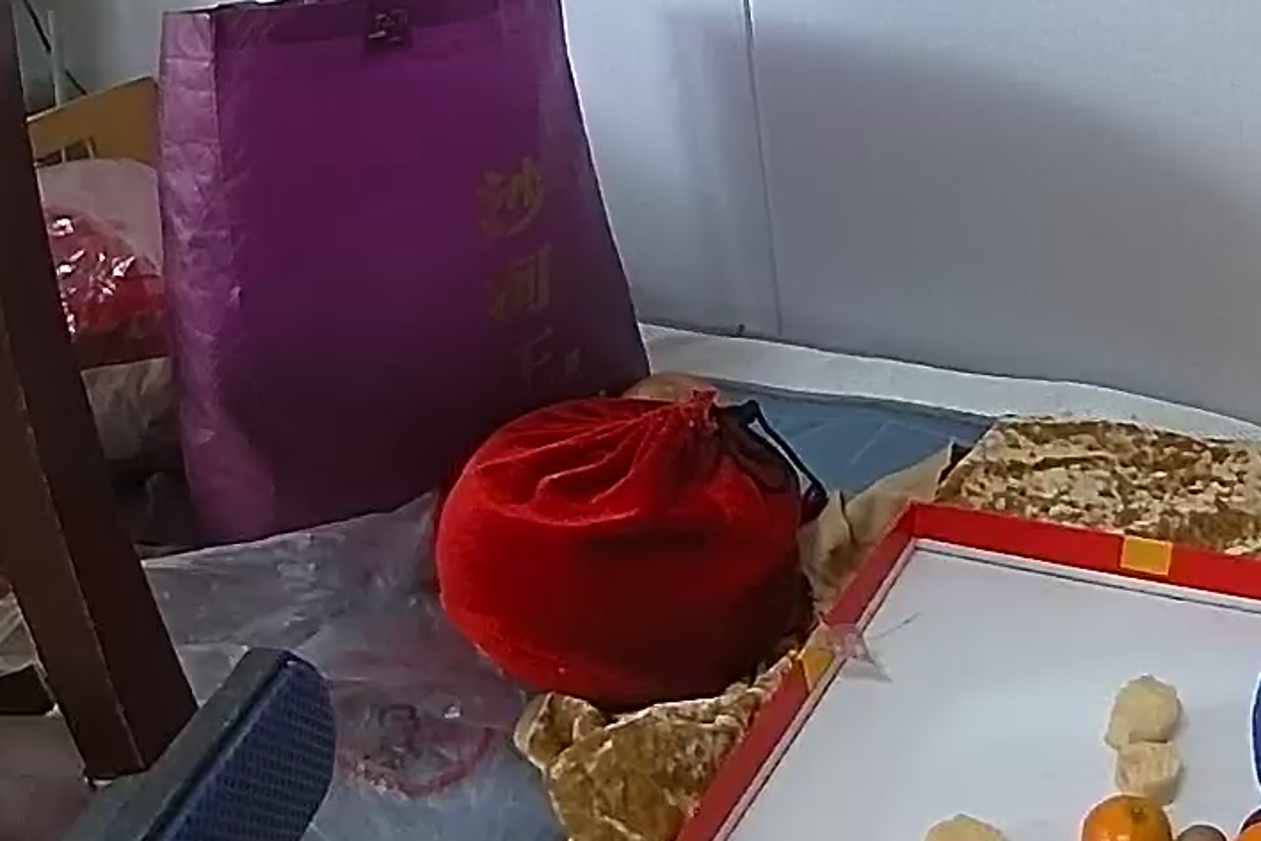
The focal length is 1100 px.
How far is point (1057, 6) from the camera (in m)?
0.604
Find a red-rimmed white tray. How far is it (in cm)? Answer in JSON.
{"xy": [957, 680], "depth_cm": 47.0}
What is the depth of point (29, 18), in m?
1.026
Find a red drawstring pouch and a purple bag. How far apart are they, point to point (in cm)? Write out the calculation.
Red drawstring pouch: at (623, 560), depth ~ 45.8 cm
Purple bag: at (395, 271), depth ~ 50.3 cm
Difference in the image plane ~ 17.4 cm
Depth difference = 50.3 - 45.8 = 4.5 cm
Total distance = sqrt(difference in the image plane**2 + depth difference**2) = sqrt(17.4**2 + 4.5**2) = 18.0 cm
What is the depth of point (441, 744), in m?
0.449
